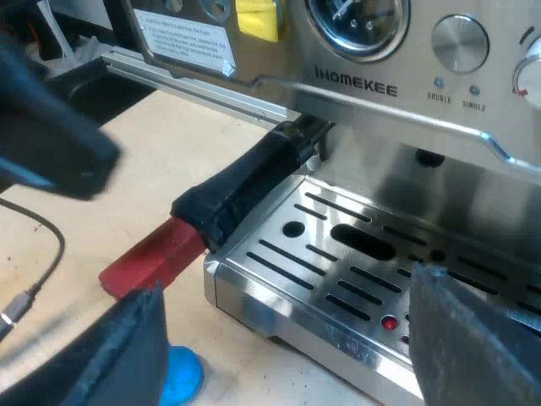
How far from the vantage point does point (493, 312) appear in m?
0.092

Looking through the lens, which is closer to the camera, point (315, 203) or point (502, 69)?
point (502, 69)

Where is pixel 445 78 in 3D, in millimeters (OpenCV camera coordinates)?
(59, -47, 183)

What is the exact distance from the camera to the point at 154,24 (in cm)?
27.7

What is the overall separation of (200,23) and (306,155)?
16.2 centimetres

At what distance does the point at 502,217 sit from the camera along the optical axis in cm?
35.5

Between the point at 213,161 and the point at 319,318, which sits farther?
the point at 213,161

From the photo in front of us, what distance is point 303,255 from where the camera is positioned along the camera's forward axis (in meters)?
0.405

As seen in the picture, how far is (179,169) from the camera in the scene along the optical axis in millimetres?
613

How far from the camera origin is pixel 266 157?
0.369 meters

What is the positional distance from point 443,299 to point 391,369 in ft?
0.805

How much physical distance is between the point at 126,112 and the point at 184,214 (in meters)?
0.446

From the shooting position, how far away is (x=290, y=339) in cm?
38.7

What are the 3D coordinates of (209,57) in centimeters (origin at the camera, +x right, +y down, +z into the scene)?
(-3.5, -7.9, 26.3)

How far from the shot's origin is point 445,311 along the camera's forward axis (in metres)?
0.099

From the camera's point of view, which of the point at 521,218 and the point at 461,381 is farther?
the point at 521,218

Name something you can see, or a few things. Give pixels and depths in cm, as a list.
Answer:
- machine [355, 85]: 21.0 cm
